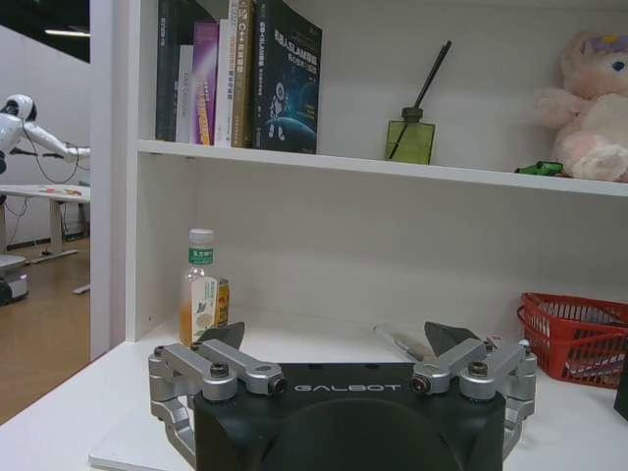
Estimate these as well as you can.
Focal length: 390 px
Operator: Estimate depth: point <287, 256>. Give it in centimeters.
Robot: 83.1 centimeters.
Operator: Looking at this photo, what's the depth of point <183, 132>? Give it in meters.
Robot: 0.653 meters.
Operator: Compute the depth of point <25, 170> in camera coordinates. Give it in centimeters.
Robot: 390.2 centimeters.
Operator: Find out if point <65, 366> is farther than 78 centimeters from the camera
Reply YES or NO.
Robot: YES.
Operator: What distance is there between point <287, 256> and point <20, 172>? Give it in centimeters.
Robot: 424.8 centimeters.
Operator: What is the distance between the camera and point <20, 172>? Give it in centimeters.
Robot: 384.3 centimeters.
